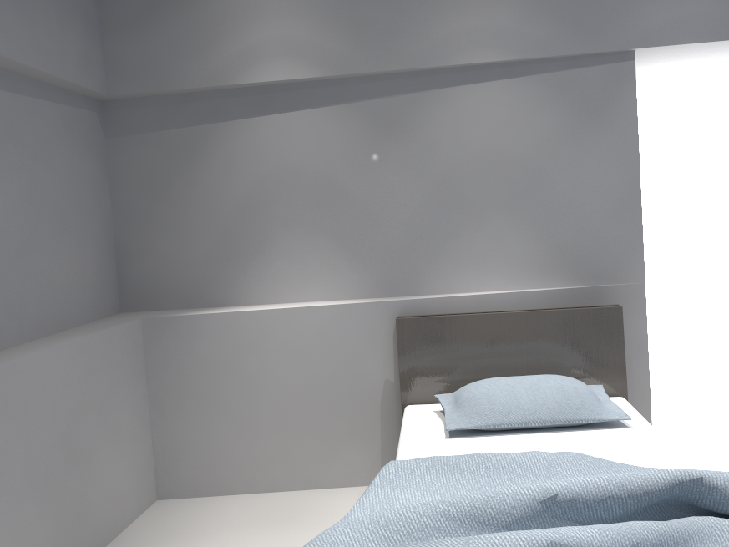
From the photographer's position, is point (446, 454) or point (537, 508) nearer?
point (537, 508)

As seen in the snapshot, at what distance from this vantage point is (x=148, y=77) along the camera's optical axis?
362 centimetres

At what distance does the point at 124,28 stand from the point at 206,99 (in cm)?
52

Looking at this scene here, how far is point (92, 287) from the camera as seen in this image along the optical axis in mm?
3551

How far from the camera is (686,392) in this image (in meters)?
4.97

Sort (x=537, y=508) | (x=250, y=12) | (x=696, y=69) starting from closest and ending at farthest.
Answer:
(x=537, y=508) < (x=250, y=12) < (x=696, y=69)

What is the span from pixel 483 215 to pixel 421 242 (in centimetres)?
33

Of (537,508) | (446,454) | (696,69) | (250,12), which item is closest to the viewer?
(537,508)

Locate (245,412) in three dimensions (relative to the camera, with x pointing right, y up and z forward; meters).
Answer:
(-0.58, -0.68, 3.59)

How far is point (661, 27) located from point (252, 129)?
2.00 meters

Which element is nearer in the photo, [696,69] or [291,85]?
[291,85]

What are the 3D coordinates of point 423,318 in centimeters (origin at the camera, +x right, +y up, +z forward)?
(28, -21, 348)

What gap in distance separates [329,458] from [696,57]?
108 inches

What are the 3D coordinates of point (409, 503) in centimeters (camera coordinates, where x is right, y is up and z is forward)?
(13, -68, 220)

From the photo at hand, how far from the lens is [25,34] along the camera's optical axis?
289 centimetres

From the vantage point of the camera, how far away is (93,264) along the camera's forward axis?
11.7ft

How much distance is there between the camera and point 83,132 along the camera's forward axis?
3.55m

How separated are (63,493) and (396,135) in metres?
2.16

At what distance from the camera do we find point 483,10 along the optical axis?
349 centimetres

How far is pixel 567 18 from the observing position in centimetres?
347

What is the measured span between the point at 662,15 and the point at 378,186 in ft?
5.03

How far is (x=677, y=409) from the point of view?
4.58m

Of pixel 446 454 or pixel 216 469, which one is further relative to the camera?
pixel 216 469
